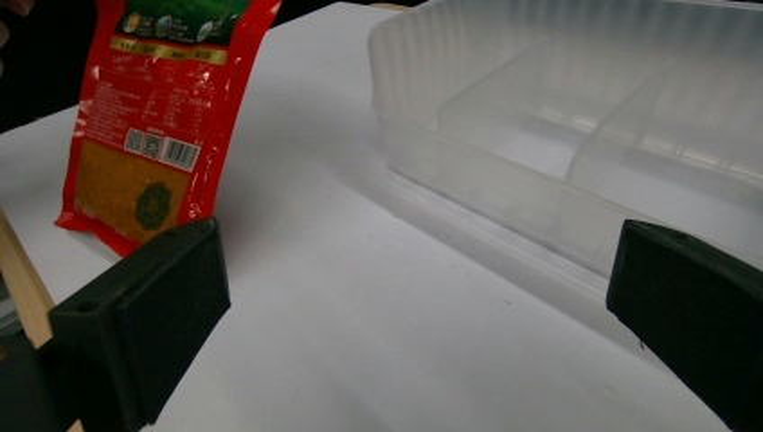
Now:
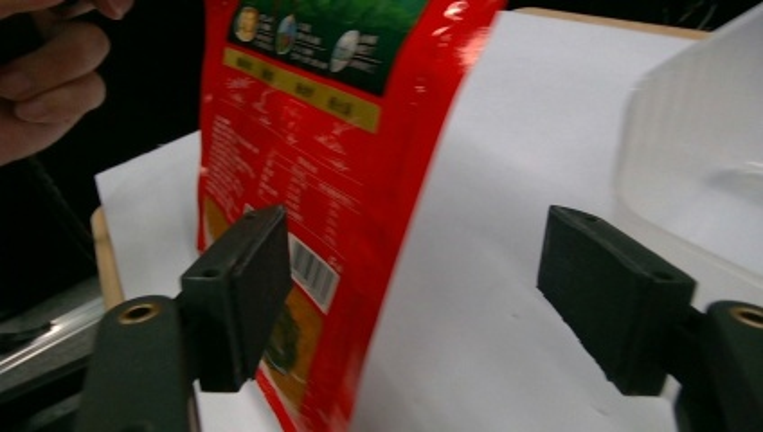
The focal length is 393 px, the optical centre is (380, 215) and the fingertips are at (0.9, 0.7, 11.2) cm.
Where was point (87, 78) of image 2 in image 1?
out of view
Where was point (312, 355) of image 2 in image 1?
[180, 202]
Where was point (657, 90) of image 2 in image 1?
[390, 36]
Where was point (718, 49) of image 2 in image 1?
[428, 15]
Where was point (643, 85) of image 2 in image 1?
[375, 32]
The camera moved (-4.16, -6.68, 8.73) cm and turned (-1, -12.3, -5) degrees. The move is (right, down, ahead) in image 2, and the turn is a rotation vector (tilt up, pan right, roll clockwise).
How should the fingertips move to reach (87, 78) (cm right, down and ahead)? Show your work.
Match in image 1: out of view, so can't triangulate
Estimated depth ≈ 20.1 cm
Right of the camera ≈ -15.2 cm
Down from the camera ≈ -7.1 cm
From the fingertips = (right, down, depth) - fingertips = (-15.2, -7.1, 20.1) - (0.9, 0.7, 11.2) = (-16.1, -7.8, 8.9) cm
Would closing now pinch that exact spot? no
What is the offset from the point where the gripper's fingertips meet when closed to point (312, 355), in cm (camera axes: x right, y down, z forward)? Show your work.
Match in image 1: (180, 202)
Lens distortion: small
Without the rotation = (180, 202) rotated by (1, 12.3, 5) degrees = (279, 184)
Shift in y = 184 - 355 = -171 px
Pixels from centre = 184 - 215 = -31 px
Depth = (focal length × move down - pixels from centre × move ahead) / shift = (393 × (-6.68) - (-31) × 8.73) / (-171) = (-2625.24 - (-270.63)) / (-171) = -2354.61 / (-171) = 13.8 cm
Right of the camera = (x - centre x) × depth / focal length = (312 - 380) × 13.8 / 393 = -2.4 cm
Down from the camera = (y - centre y) × depth / focal length = (355 - 215) × 13.8 / 393 = 4.9 cm
From the fingertips = (right, down, depth) - fingertips = (-2.4, 4.9, 13.8) - (0.9, 0.7, 11.2) = (-3.3, 4.2, 2.6) cm
Would closing now pinch that exact spot? no
